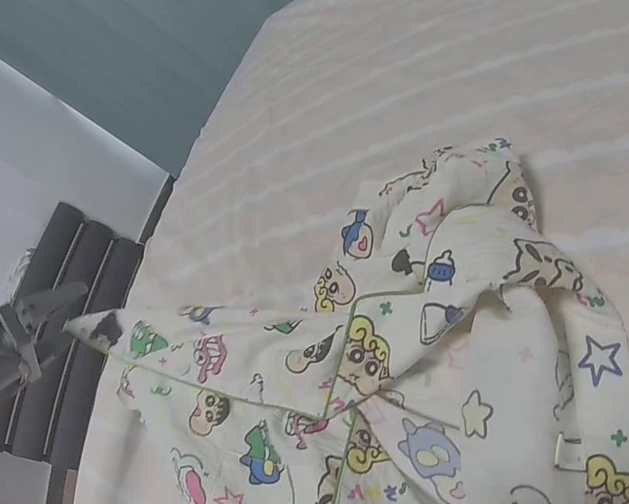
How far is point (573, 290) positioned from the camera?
0.163m

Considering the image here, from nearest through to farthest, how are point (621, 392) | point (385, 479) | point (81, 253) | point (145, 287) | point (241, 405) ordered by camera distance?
point (621, 392) → point (385, 479) → point (241, 405) → point (145, 287) → point (81, 253)

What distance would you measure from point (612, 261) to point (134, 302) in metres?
0.707

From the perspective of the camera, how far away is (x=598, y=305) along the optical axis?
6.53 inches

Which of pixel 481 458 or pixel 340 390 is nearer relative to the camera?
pixel 481 458

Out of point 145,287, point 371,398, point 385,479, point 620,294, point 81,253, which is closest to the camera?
point 620,294

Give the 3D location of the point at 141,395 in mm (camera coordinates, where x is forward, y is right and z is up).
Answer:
(371, -175, -130)

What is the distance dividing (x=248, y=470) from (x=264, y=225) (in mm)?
272

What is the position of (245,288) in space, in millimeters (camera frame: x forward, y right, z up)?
(432, -73, -37)

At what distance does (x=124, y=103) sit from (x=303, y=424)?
2285 millimetres

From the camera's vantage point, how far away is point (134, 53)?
1822 millimetres

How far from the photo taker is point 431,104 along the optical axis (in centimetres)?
38.5

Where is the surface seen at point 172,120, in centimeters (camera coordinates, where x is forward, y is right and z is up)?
(217.2, -76.5, 70.7)

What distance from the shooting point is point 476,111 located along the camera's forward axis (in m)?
0.335

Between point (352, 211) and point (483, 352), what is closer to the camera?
point (483, 352)

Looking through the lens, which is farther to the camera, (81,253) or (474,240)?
(81,253)

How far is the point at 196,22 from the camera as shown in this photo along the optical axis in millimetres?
1643

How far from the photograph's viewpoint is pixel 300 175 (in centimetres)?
47.9

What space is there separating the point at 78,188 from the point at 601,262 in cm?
243.9

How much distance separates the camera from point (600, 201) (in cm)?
20.9

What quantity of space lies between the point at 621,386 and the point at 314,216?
0.318 metres

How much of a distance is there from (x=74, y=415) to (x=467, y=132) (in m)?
2.125

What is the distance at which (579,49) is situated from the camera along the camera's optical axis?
29.5 centimetres
